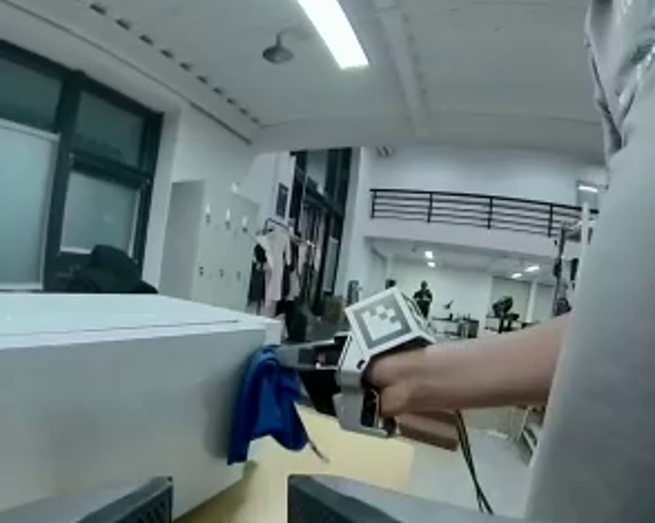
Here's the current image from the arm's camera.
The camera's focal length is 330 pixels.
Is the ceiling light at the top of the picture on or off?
The ceiling light is on.

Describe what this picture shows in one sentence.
In a large white indoor space with a balcony, a person's arm holds a gripper device with a square black-and-white marker on it, next to a blue cloth hanging by a white box-like surface.

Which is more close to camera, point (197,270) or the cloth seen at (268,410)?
The cloth seen at (268,410), by the look of it.

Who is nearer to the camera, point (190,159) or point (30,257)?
It's point (30,257).

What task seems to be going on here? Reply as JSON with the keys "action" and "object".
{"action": "handling with a hand-held gripper", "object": "blue cloth"}

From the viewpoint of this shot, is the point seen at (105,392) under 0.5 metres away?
yes

